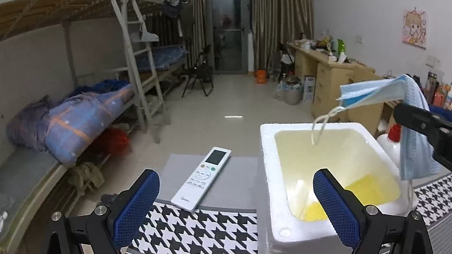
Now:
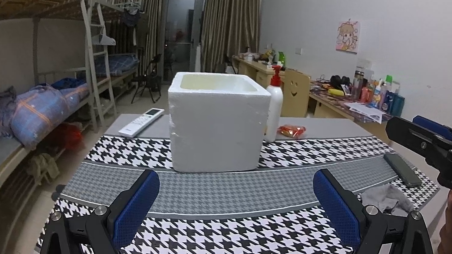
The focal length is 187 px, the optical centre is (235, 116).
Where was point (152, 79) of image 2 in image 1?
[203, 71]
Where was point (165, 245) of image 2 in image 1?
out of view
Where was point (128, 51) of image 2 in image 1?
[175, 42]
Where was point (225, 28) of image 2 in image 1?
[276, 14]
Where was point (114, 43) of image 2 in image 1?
[157, 38]
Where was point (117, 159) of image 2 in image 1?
[175, 252]
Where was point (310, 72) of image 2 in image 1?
[373, 64]
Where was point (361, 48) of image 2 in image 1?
[430, 43]
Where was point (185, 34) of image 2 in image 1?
[232, 20]
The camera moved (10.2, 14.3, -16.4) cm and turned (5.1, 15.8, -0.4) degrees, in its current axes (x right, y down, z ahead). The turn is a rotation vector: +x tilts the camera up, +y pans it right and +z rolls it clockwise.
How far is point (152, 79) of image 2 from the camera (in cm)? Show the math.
Match in image 1: (203, 71)
Lens distortion: too large to triangulate
Estimated depth ≈ 308.1 cm
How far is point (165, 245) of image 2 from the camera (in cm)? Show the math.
Match in image 1: out of view, so can't triangulate
Estimated depth ≈ 19.0 cm
